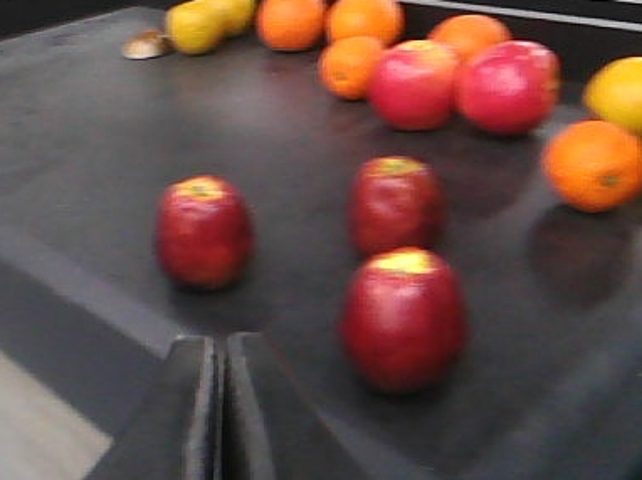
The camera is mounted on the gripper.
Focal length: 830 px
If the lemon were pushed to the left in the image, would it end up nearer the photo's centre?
yes
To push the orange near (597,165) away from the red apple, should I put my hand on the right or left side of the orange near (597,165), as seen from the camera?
left
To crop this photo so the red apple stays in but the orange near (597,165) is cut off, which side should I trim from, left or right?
right
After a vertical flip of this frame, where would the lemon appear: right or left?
right
